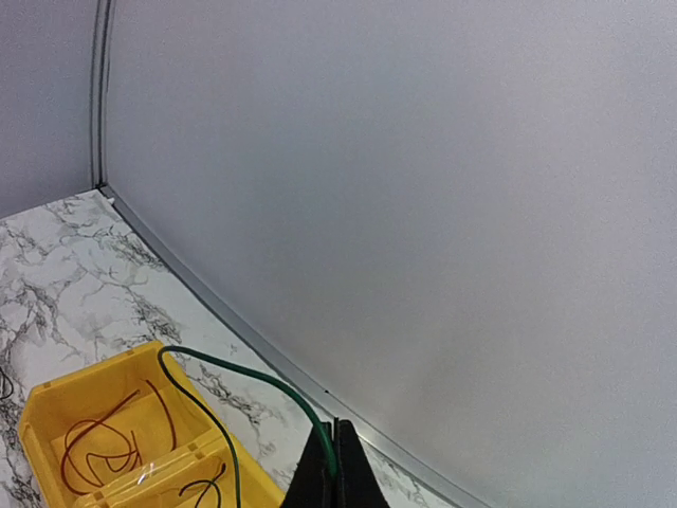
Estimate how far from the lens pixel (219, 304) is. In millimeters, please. roughly 496 millimeters
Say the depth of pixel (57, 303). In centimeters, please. roughly 39.8 centimeters
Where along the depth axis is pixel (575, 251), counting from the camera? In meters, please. roughly 0.220 meters
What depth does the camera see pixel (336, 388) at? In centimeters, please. roughly 41.9 centimeters
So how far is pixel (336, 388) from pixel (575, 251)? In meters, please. roughly 0.308 meters
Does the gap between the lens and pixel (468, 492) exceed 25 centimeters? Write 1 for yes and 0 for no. 1
